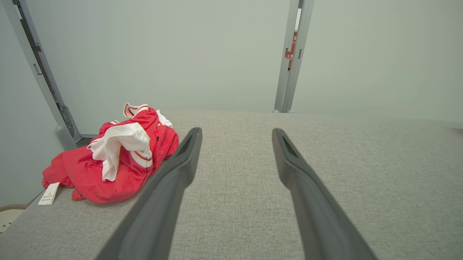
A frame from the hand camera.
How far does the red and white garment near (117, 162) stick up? 87 millimetres
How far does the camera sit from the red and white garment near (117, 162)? 244 millimetres
